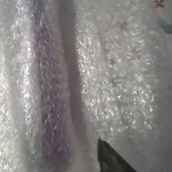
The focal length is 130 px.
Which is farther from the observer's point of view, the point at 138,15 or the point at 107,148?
the point at 138,15

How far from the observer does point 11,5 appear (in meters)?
0.110

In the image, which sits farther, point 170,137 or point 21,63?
point 170,137

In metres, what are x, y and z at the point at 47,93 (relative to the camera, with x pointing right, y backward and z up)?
(-0.037, -0.121, -0.007)

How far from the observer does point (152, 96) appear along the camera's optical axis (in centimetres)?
19.2

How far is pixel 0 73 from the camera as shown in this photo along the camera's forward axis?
0.168 metres

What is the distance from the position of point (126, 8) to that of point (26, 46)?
149 millimetres

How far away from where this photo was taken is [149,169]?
18.9 centimetres

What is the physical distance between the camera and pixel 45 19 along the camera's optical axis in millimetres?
126

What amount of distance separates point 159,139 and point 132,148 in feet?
0.102

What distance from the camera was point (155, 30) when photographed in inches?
7.66

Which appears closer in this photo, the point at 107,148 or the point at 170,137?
the point at 107,148

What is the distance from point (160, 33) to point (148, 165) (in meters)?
0.152

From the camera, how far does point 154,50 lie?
0.635ft

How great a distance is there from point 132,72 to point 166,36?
59mm

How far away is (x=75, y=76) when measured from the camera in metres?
0.181

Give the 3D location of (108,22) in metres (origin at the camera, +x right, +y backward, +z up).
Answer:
(0.028, -0.188, 0.081)
